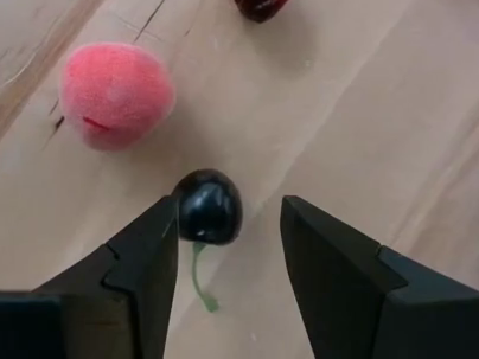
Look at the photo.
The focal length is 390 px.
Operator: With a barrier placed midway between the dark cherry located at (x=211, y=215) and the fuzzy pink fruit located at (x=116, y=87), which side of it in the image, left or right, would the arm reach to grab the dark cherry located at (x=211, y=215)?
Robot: right
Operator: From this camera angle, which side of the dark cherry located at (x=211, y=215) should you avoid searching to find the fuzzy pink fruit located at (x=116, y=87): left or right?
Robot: right
